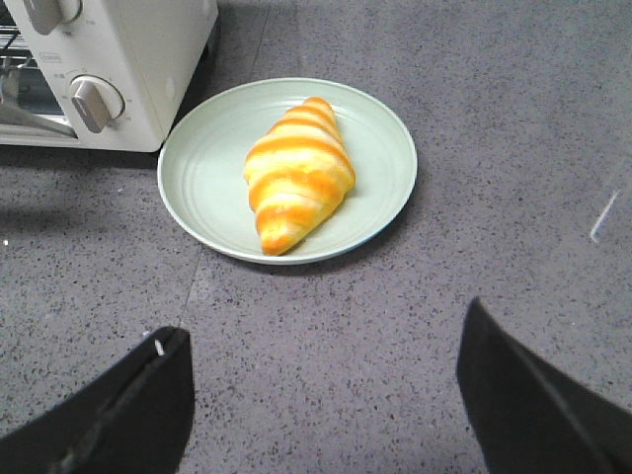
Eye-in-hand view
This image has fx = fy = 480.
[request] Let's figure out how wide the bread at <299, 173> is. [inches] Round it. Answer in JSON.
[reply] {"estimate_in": 3}
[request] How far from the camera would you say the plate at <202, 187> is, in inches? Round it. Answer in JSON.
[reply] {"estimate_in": 15}
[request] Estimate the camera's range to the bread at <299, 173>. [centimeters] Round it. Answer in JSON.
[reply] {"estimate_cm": 33}
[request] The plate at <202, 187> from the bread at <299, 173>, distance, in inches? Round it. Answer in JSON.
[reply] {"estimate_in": 4}
